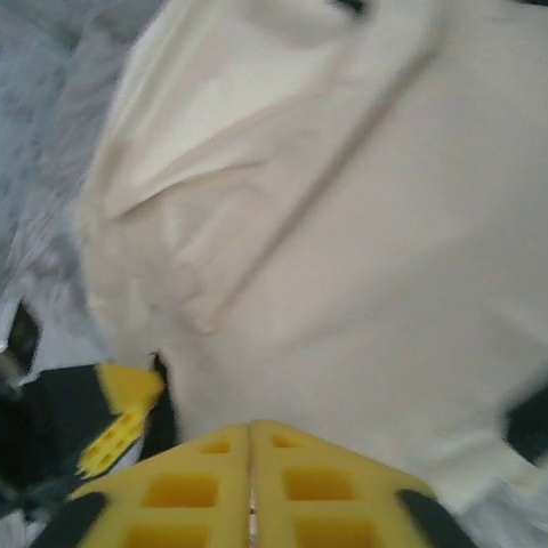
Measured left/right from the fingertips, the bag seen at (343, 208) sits 5.3 cm to the right.
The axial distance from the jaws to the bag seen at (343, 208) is 16.9 cm.
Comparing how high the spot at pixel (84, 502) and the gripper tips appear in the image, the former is lower.
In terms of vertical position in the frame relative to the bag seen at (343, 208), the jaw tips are further down.
